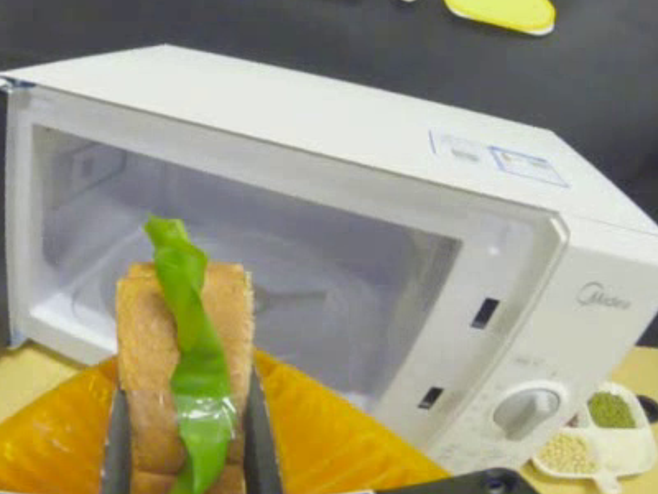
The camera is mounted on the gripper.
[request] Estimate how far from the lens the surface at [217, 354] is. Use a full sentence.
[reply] In camera coordinates, the surface at [217, 354] has a depth of 123 millimeters.
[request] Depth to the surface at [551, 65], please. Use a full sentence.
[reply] The z-distance from the camera to the surface at [551, 65] is 581 millimeters.
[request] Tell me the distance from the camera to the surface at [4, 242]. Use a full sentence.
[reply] The surface at [4, 242] appears at a camera distance of 335 millimeters.
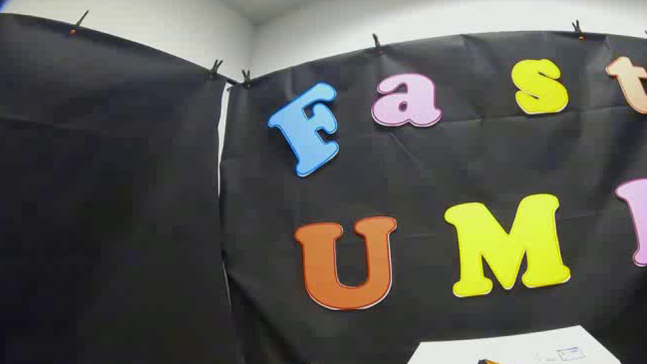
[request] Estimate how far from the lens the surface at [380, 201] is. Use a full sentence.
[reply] In camera coordinates, the surface at [380, 201] has a depth of 968 millimeters.
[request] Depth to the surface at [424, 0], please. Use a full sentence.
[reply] The z-distance from the camera to the surface at [424, 0] is 1615 millimeters.
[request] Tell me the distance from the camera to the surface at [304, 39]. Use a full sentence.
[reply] The surface at [304, 39] appears at a camera distance of 1887 millimeters.
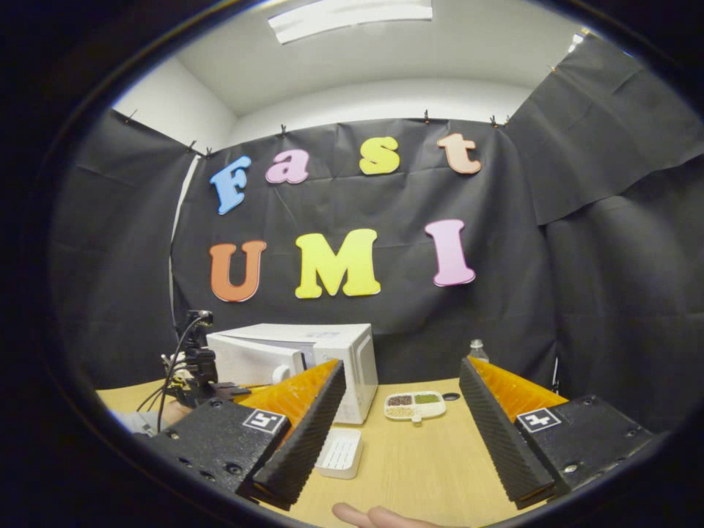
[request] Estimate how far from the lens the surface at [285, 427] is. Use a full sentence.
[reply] In camera coordinates, the surface at [285, 427] has a depth of 68 millimeters.
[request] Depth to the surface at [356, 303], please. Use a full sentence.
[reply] The z-distance from the camera to the surface at [356, 303] is 886 millimeters.
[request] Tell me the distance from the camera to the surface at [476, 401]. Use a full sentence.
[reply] The surface at [476, 401] appears at a camera distance of 95 millimeters.
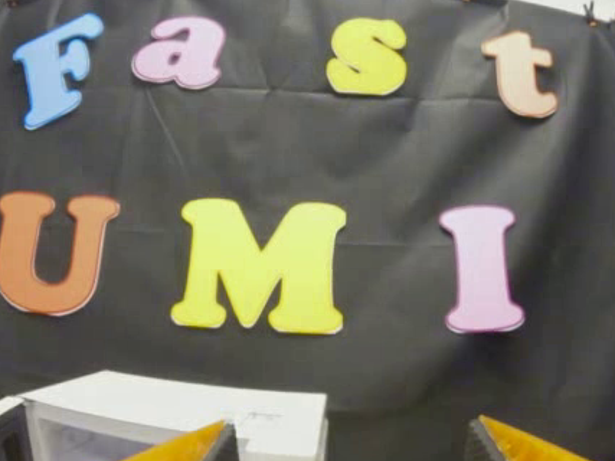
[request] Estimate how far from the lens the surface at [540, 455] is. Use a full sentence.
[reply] In camera coordinates, the surface at [540, 455] has a depth of 106 millimeters.
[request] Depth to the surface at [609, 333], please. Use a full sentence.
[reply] The z-distance from the camera to the surface at [609, 333] is 818 millimeters.
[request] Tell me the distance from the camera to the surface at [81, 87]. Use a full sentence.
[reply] The surface at [81, 87] appears at a camera distance of 1030 millimeters.
